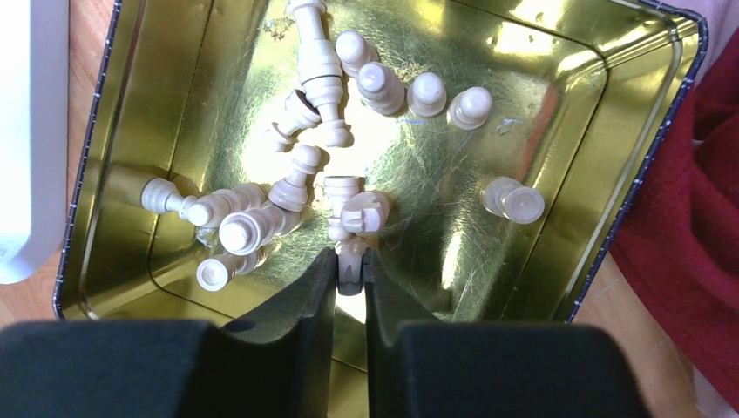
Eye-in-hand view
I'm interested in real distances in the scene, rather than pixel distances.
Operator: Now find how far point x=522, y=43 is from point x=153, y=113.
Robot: They're about 15.3 centimeters apart.
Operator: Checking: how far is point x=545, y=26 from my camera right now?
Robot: Roughly 14.7 centimeters from the viewpoint.
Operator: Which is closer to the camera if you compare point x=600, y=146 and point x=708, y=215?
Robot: The nearer one is point x=708, y=215.
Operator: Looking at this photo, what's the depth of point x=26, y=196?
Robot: Point x=26, y=196 sits about 17.3 centimeters away.
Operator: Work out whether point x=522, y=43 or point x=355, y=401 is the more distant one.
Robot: Point x=355, y=401, I'd say.
